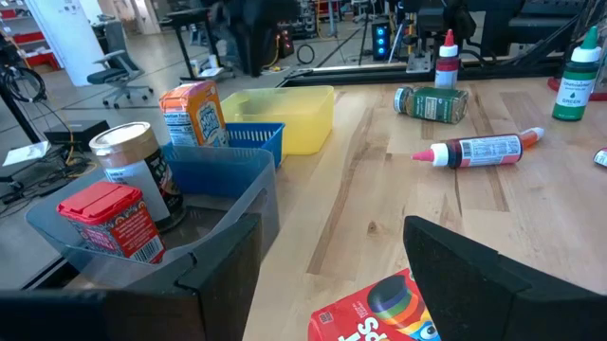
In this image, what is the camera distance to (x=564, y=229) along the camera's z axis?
28.8 centimetres

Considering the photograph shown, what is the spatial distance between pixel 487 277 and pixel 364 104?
0.56m

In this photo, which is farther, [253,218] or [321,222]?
[321,222]

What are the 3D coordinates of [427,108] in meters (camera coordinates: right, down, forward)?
(0.197, -0.106, 0.498)

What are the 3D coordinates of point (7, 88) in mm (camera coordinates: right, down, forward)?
(-2569, -732, 2612)

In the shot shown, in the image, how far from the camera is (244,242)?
0.08 m

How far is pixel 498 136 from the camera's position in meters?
0.36

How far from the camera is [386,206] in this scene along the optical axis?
1.148 feet

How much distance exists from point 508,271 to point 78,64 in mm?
4447

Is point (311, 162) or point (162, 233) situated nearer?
point (162, 233)

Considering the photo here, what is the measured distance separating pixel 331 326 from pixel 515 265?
14.8cm

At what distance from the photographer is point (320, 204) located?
372mm

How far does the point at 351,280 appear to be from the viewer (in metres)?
0.28

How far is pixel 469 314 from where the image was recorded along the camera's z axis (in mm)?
71

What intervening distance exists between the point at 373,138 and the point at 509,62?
421 millimetres

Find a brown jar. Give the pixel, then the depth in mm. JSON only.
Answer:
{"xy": [133, 163], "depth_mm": 295}

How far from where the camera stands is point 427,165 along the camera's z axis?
0.41 meters

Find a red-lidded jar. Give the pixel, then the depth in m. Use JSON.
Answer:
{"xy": [113, 220], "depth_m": 0.257}

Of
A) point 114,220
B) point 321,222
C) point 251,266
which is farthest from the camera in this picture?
point 321,222
